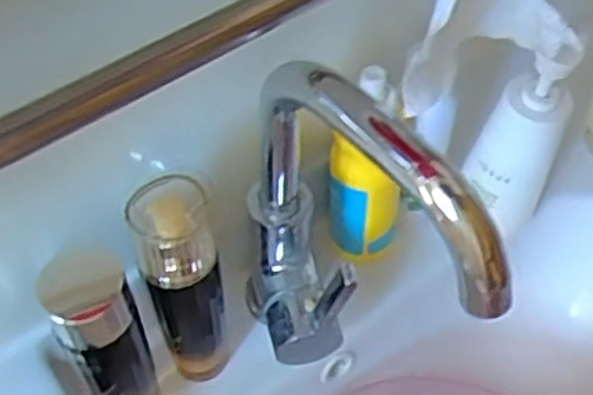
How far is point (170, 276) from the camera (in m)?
0.455
